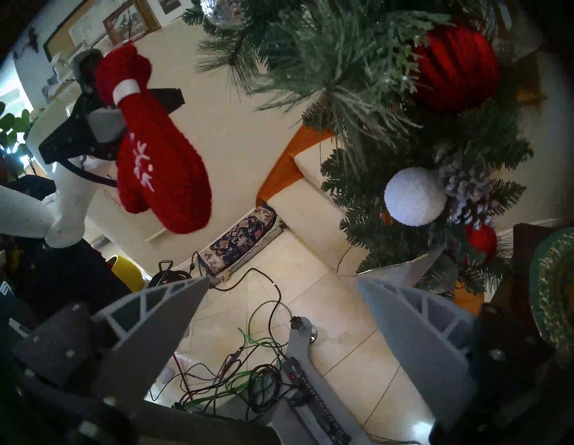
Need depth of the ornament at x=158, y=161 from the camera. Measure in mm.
about 108 mm
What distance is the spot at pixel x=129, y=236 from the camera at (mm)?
about 1471 mm
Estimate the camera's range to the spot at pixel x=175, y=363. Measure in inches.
about 46.6 in
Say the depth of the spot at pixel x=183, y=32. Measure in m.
about 1.069 m
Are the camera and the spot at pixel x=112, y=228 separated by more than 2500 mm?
no
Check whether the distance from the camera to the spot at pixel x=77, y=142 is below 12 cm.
no
